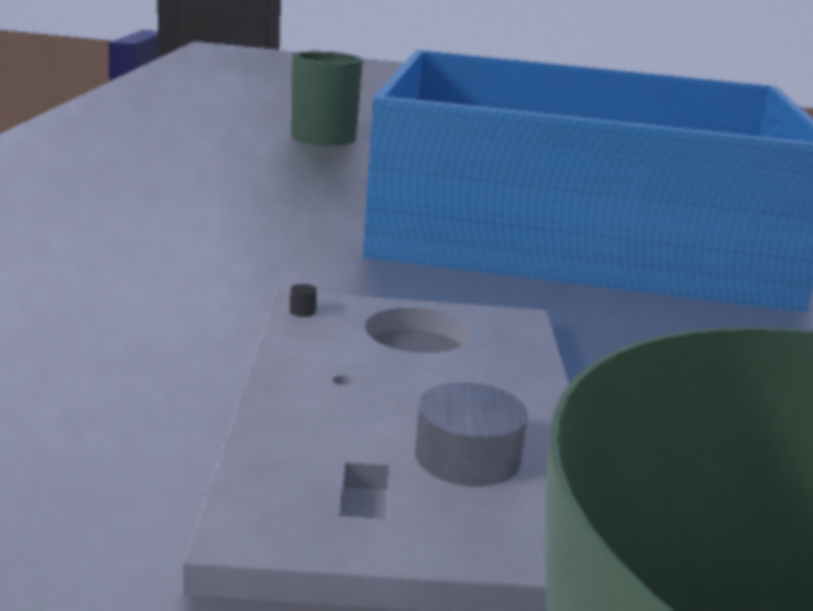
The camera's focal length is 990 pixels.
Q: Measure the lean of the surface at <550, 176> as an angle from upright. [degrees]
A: 0 deg
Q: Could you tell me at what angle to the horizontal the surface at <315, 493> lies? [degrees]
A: 0 deg
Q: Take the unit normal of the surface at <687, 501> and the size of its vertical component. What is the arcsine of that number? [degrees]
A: 11 deg
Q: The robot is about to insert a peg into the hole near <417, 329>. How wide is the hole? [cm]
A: 5cm
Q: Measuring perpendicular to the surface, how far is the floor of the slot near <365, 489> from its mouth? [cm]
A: 1cm
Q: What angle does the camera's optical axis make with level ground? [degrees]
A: 24 deg
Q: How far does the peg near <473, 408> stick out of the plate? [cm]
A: 2cm
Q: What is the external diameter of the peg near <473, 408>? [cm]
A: 4cm
